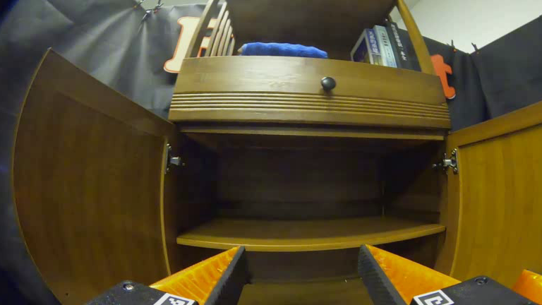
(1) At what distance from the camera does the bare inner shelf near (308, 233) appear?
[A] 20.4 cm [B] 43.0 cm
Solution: [B]
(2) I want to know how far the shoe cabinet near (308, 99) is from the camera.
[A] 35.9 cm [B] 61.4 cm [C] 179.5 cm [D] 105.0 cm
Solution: [A]
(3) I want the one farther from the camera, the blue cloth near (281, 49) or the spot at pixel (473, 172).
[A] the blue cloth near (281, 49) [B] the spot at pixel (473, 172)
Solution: [A]
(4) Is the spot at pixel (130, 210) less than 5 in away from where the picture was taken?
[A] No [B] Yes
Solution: [A]
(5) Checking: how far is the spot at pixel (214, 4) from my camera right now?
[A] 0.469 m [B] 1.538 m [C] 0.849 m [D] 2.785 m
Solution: [A]
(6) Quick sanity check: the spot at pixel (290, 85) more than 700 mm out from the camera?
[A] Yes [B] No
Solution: [B]
